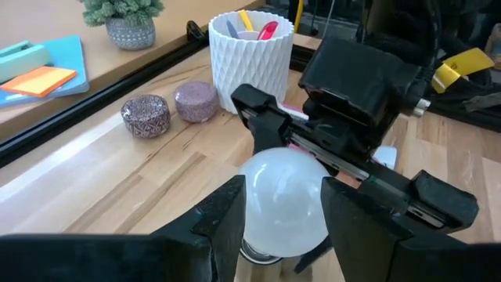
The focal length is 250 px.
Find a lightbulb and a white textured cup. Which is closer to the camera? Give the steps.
Lightbulb: at (286, 228), depth ≈ 12.3 cm
White textured cup: at (251, 62), depth ≈ 32.9 cm
Depths: 12.3 < 32.9
Closer to the camera: lightbulb
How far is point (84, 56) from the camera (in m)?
0.50
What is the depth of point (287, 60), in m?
0.36
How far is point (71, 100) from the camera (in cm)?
41.7
